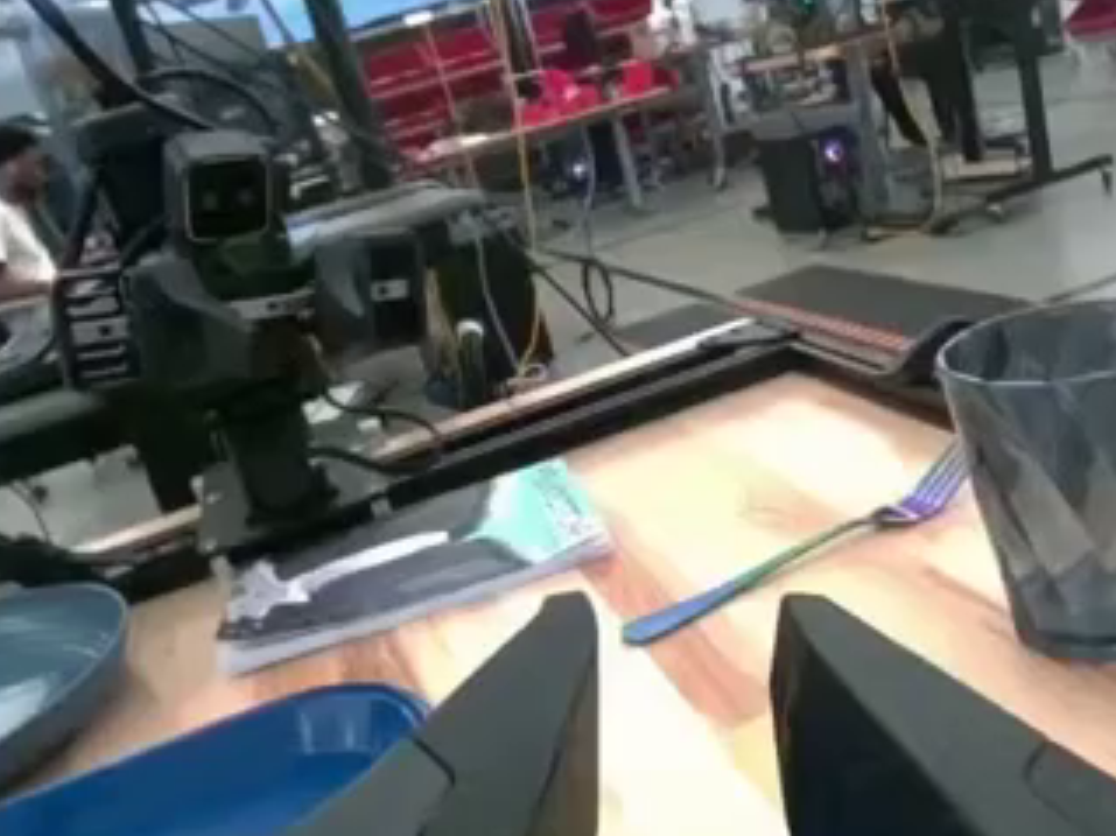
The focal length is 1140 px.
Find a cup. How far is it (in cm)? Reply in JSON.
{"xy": [1100, 484], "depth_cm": 38.0}
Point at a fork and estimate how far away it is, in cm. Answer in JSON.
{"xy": [935, 487], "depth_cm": 58.3}
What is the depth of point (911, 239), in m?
4.70
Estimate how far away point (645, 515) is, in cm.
65.7
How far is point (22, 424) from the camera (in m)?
1.16
